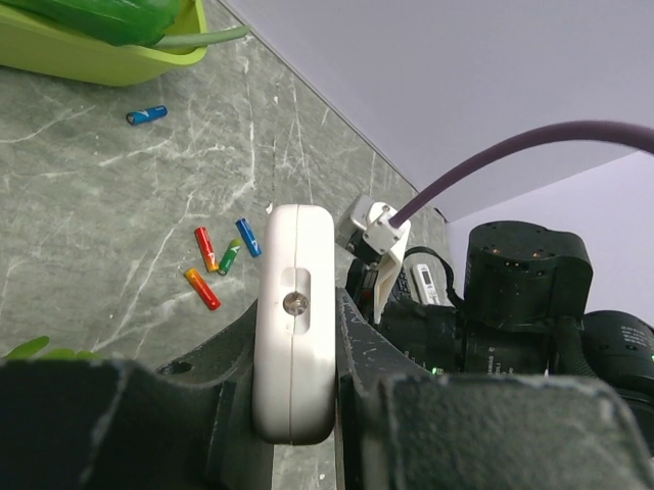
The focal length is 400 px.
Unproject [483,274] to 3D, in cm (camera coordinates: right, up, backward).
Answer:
(9.8, -1.6, -24.6)

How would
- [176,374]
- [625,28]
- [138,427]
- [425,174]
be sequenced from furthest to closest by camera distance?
[425,174]
[625,28]
[176,374]
[138,427]

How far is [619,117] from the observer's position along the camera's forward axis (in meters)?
0.770

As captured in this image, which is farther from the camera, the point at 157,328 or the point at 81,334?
the point at 157,328

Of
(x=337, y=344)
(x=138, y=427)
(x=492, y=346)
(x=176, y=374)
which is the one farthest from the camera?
(x=492, y=346)

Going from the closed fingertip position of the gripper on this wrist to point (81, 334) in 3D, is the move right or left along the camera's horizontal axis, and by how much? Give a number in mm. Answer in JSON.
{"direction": "left", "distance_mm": 163}

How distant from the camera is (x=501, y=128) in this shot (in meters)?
0.799

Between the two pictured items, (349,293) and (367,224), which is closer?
(367,224)

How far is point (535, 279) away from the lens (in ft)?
0.766

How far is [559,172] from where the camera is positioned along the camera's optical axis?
0.898 meters

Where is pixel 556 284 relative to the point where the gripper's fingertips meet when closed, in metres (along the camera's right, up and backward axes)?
(0.143, -0.004, -0.087)

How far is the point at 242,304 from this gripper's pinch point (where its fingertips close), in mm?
265

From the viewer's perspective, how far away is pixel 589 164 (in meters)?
0.876

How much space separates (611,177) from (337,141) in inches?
24.36

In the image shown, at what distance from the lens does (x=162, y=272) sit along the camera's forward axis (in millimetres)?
342

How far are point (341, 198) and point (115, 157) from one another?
1.179 ft

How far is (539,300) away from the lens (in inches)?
9.53

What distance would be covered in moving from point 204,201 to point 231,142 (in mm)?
100

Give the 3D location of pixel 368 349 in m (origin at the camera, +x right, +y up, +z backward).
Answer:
(0.009, -0.022, -0.088)

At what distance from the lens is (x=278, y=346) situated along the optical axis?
7.8 centimetres

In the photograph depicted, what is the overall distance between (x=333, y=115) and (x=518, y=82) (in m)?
0.335

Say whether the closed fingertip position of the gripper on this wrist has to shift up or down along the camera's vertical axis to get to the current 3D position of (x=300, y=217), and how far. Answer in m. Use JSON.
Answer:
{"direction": "up", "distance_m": 0.024}

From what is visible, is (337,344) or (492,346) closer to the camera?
(337,344)

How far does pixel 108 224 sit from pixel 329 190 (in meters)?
0.355

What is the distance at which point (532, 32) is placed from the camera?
62.3 centimetres

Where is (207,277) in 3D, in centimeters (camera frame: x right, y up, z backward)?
(-11.1, -2.8, -37.7)

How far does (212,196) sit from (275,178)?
0.117 metres
